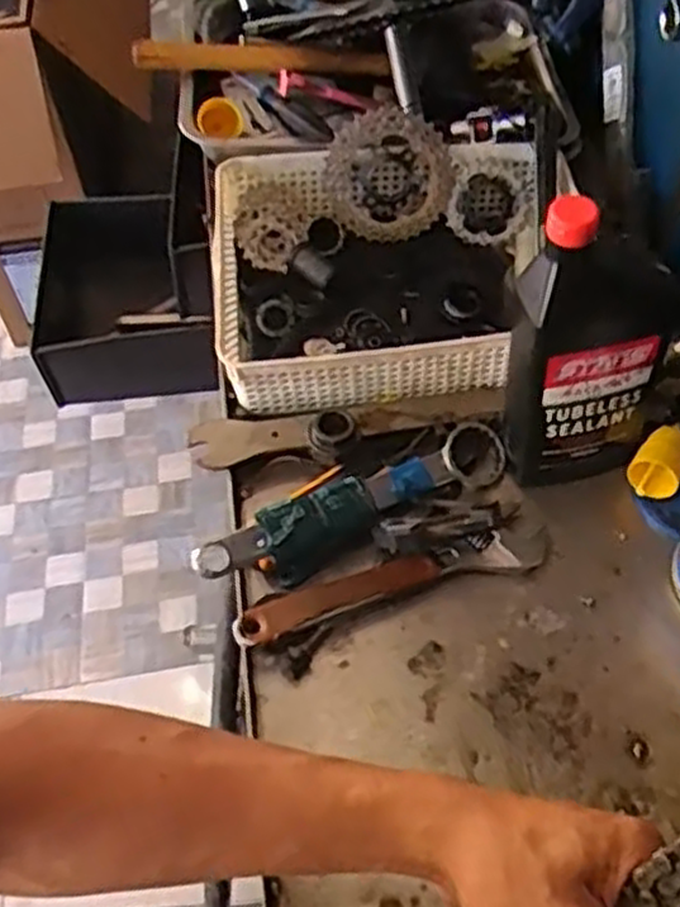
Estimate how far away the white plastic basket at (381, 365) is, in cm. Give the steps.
Endpoints: (209, 253), (537, 253)
Physical size ≈ 29.2 cm
Size in the image = 537 - 209 = 328 px
Focal length ≈ 880 px
Depth = focal length · physical size / size in the image = 880 · 29.2 / 328 = 78.3 cm
